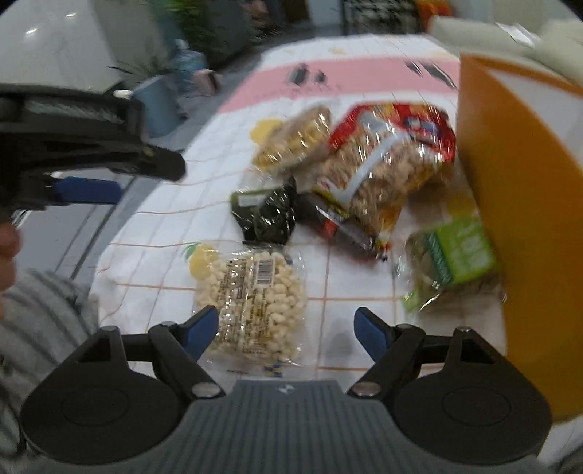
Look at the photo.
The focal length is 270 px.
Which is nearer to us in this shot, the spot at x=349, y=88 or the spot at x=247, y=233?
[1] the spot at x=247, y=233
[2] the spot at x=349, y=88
1
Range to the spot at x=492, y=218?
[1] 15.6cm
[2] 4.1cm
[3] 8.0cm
1
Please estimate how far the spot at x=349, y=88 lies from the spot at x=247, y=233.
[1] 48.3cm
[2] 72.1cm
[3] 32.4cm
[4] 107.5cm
3
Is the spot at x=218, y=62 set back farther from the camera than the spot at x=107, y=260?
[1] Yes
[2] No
1
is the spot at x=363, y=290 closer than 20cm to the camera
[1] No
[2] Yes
2
